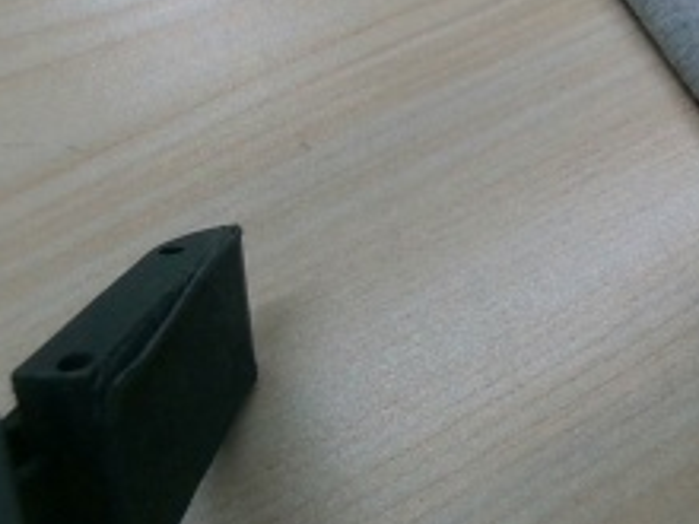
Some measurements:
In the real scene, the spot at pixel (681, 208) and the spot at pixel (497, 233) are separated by 3.2 cm, point to point.
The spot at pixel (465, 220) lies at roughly 11.4 cm from the camera.
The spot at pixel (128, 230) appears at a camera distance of 12.2 cm.
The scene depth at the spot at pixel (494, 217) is 11.4 cm.
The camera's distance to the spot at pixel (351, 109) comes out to 12.7 cm.
